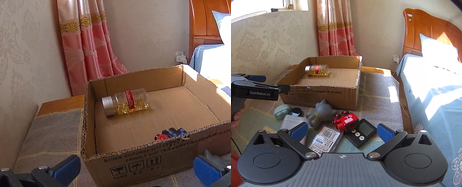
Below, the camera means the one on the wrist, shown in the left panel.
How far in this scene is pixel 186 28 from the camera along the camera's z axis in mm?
1387

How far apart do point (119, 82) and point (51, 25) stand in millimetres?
527

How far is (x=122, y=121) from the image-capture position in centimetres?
35.1

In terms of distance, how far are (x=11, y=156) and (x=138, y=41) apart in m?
1.311

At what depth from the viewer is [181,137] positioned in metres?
0.202

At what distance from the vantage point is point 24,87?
433mm

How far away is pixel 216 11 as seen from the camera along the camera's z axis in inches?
45.49

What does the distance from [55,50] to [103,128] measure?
0.563m

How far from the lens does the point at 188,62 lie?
56.85 inches

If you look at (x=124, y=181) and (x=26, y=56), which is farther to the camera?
(x=26, y=56)

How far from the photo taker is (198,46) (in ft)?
4.020

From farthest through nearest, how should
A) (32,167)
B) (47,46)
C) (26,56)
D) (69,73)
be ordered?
(69,73), (47,46), (26,56), (32,167)

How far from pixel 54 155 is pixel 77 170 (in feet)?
0.690

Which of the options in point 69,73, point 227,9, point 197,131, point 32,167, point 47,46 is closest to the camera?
point 197,131

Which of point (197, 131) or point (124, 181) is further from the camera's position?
point (124, 181)

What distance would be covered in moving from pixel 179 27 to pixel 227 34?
0.426m

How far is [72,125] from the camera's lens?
1.257 feet

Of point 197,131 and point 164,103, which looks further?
point 164,103

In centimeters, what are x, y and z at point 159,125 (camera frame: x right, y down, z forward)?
(8.5, 6.1, 32.7)

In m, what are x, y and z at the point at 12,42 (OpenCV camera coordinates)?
(-0.267, -0.139, 0.383)

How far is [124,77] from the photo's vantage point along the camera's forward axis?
1.394ft

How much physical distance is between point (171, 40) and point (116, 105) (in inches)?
50.74

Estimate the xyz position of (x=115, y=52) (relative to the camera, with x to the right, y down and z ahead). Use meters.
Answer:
(-0.010, -0.344, 1.435)
